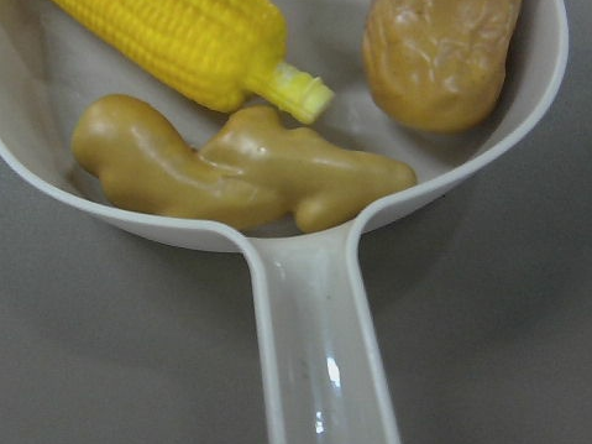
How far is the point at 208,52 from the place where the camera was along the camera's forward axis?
216 mm

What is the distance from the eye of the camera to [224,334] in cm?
22.4

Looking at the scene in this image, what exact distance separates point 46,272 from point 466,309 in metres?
0.168

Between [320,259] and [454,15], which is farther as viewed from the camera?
[454,15]

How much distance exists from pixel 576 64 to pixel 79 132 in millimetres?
216

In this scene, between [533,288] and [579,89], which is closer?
[533,288]

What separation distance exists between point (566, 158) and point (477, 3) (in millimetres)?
80

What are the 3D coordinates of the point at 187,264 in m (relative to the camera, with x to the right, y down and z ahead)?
(-0.044, 0.017, 0.231)

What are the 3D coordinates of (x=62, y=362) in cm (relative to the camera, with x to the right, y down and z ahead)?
(-9.0, 5.5, 21.9)

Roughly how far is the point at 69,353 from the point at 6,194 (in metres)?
0.074

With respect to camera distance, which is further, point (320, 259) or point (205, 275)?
point (205, 275)

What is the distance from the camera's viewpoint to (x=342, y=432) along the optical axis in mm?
171

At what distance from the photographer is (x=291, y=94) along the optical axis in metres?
0.220

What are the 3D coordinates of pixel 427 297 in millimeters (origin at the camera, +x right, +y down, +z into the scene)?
(51, 29, 230)

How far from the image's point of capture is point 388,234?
0.777 ft

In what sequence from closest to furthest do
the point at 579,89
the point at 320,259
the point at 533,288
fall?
the point at 320,259, the point at 533,288, the point at 579,89

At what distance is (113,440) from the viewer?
0.212m

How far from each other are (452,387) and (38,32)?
233 mm

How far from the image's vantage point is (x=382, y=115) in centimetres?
25.1

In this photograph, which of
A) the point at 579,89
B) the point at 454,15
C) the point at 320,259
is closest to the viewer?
the point at 320,259

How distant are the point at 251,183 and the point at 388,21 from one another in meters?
0.080

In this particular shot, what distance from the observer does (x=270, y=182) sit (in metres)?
0.214

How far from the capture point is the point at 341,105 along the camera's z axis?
0.252m
